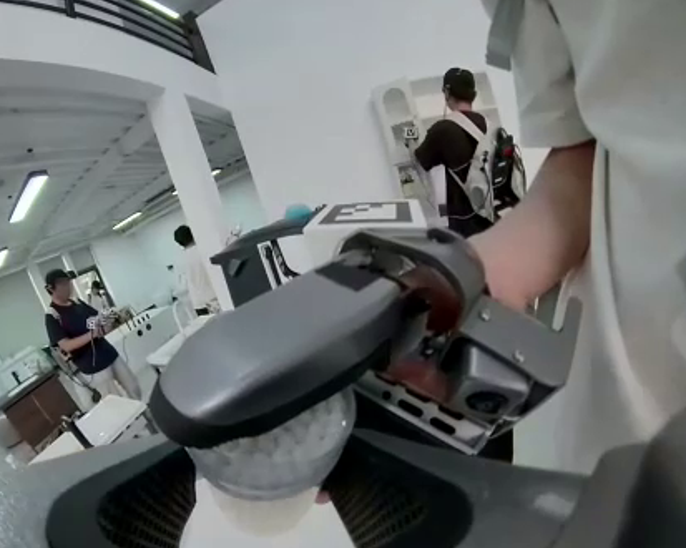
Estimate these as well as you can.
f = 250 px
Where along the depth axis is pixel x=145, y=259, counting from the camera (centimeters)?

~513.2cm.

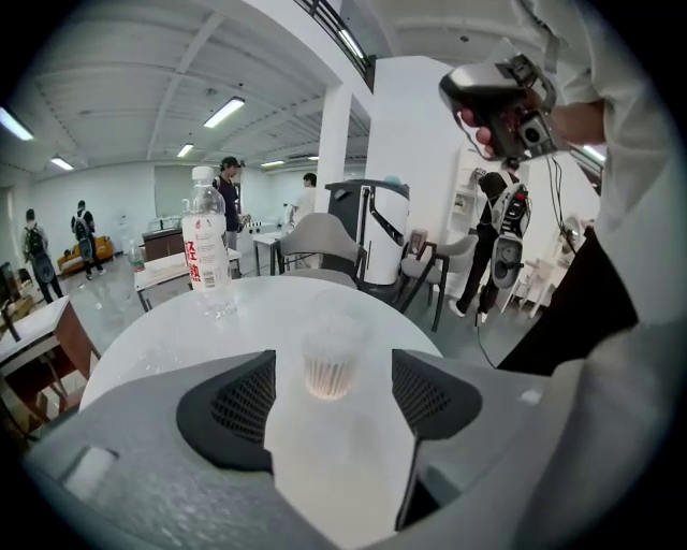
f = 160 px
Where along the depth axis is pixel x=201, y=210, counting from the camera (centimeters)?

~16.9cm.

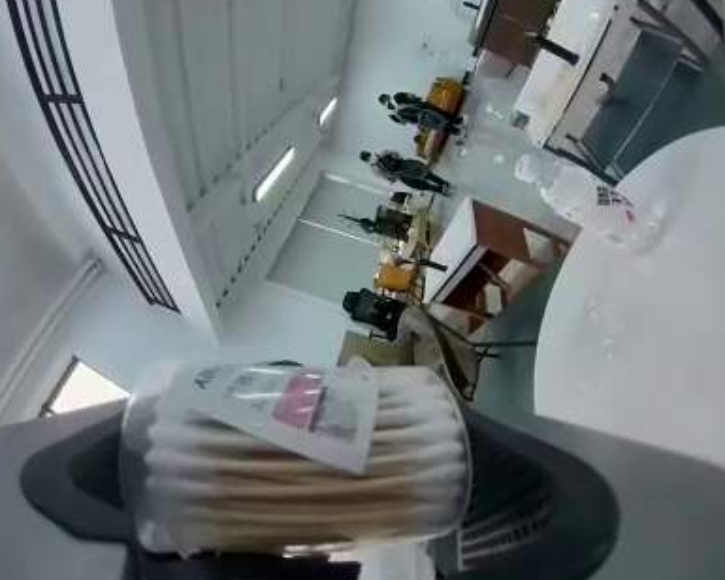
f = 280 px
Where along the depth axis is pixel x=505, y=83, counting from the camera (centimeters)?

~313.8cm.

